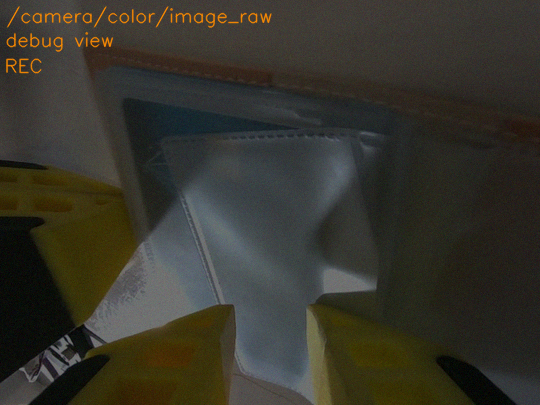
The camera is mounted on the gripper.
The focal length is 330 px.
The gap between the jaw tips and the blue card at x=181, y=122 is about 6.0 centimeters.
